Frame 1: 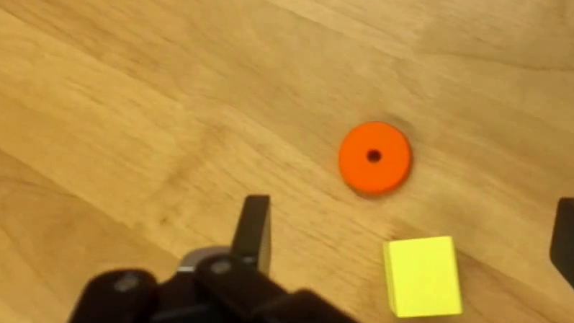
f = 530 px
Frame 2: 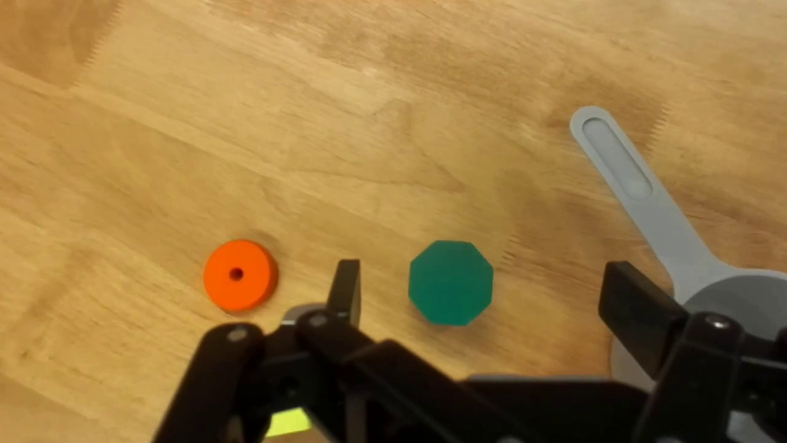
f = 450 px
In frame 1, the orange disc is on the right.
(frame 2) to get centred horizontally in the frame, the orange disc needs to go right.
